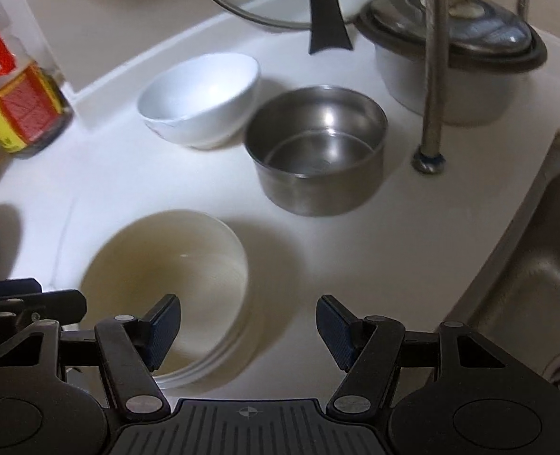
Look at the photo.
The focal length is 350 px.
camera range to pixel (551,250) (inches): 14.3
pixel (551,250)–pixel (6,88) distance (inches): 29.2
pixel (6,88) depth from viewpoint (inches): 13.2
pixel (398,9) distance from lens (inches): 11.1
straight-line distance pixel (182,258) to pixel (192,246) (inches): 0.6
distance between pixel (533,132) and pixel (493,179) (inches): 4.0
